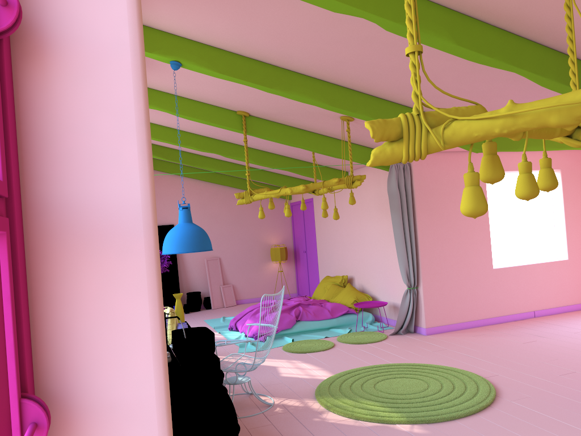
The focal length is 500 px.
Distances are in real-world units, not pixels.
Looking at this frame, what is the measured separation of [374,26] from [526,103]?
9.64 ft

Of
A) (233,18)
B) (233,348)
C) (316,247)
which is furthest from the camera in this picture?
(316,247)

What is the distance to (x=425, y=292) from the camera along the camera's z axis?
805 centimetres

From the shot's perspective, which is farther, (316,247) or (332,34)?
(316,247)

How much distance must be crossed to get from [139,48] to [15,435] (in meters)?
0.61

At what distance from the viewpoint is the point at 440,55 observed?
4680 millimetres

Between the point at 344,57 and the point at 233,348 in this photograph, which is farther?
the point at 233,348

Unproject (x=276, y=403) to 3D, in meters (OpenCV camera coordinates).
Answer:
(-0.16, 1.93, 5.41)

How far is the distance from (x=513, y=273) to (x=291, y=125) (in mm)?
4586

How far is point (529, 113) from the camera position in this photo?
5.63 ft

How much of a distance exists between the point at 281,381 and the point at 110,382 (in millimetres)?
5629

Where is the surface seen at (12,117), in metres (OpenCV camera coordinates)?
(-0.41, -0.16, 0.74)

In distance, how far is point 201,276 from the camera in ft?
42.3

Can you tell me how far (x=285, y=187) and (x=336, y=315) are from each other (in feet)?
10.3

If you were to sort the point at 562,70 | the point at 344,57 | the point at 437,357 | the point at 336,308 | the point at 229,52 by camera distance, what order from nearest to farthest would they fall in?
the point at 562,70 → the point at 344,57 → the point at 229,52 → the point at 437,357 → the point at 336,308

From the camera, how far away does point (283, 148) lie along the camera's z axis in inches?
363

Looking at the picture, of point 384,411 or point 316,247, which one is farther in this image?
point 316,247

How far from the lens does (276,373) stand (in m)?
6.55

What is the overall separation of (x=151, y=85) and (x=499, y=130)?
603 cm

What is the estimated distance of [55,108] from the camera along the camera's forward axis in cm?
79

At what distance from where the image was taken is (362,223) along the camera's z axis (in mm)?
9838

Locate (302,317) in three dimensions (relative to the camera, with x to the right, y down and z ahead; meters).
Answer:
(0.22, 1.67, 8.99)

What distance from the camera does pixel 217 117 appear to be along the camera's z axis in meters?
7.39
